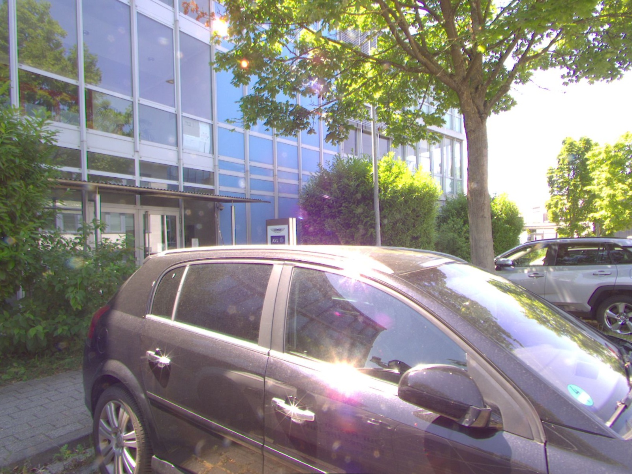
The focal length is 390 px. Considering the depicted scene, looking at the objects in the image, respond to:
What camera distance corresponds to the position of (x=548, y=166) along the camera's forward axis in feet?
84.7

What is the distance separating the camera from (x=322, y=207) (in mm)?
11360

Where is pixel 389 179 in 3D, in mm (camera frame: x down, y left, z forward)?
(-1565, -2085, 10890)

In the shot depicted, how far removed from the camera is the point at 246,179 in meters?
12.6

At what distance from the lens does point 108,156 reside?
31.0 ft

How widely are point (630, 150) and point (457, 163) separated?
29.3 feet

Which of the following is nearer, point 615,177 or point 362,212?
point 362,212

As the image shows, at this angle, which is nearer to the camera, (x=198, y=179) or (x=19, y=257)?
(x=19, y=257)

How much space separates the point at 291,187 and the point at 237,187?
2406mm

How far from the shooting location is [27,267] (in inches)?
177

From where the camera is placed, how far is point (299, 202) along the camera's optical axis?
1430cm

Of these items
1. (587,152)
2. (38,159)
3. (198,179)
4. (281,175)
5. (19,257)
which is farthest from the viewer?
(587,152)

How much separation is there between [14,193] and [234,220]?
5.57 metres

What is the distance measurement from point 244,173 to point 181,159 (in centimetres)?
224

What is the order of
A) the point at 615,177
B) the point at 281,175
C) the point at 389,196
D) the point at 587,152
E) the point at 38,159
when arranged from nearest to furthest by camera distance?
the point at 38,159 → the point at 389,196 → the point at 281,175 → the point at 615,177 → the point at 587,152

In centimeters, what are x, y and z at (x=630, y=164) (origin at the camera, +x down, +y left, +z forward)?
(-355, -1590, 1916)

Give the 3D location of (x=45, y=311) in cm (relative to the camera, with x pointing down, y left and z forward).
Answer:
(91, 344, 503)

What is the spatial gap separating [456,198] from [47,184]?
17.7 meters

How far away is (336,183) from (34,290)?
7531 mm

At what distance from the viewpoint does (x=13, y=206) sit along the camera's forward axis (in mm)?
4513

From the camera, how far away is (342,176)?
1157 centimetres

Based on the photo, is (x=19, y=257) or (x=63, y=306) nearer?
(x=19, y=257)

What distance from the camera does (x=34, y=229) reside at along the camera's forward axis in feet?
14.7
